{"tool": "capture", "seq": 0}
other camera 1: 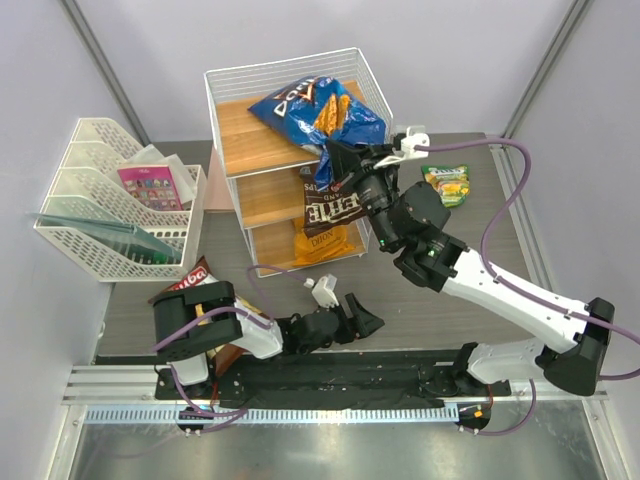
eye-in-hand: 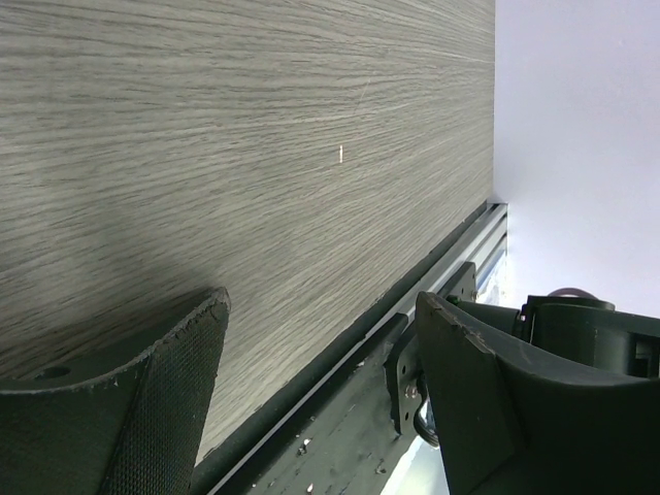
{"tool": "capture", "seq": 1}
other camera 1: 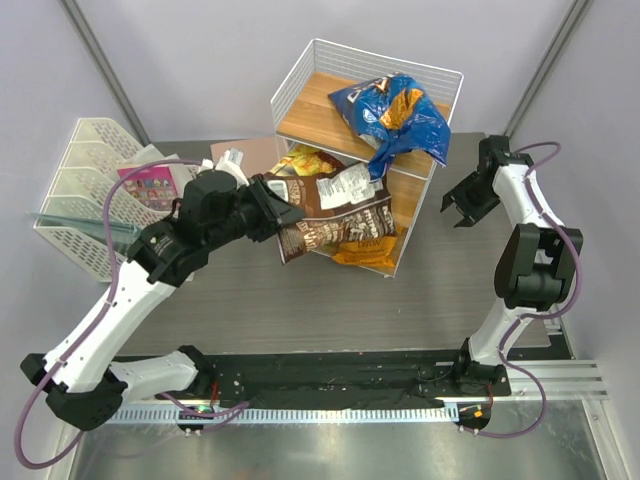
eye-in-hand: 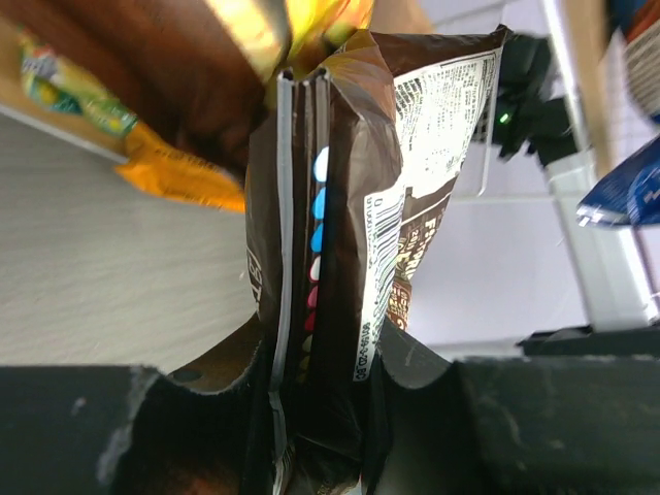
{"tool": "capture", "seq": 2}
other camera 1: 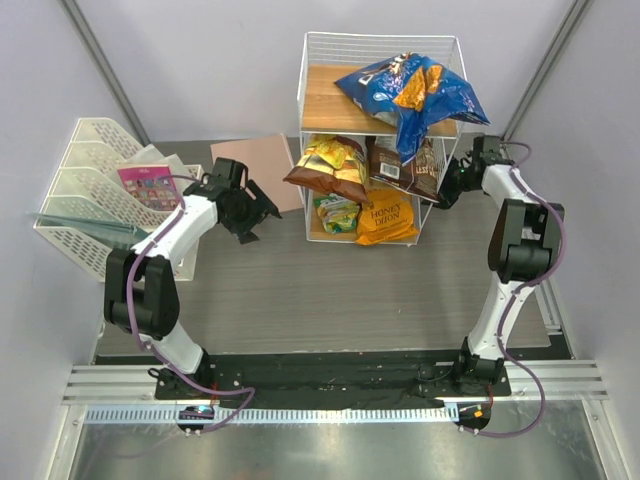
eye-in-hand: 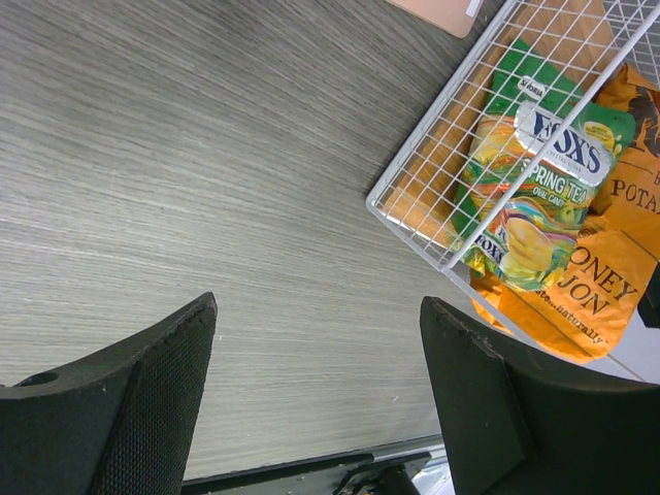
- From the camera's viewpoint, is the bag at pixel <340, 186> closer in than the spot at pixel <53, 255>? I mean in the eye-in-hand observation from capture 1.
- yes
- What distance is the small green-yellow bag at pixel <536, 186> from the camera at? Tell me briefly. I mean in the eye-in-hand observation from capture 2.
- 10.3 inches, roughly.
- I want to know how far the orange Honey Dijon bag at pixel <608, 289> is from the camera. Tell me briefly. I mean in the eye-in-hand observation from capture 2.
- Approximately 11.6 inches.
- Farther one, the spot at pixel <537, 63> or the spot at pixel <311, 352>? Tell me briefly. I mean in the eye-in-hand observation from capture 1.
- The spot at pixel <537, 63>.
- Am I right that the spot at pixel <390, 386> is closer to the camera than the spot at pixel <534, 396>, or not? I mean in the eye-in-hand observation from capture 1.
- no
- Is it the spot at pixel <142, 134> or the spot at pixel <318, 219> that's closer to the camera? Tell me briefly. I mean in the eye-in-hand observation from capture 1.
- Pretty sure it's the spot at pixel <318, 219>.
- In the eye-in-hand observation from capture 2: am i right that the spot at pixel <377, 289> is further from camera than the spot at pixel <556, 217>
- yes
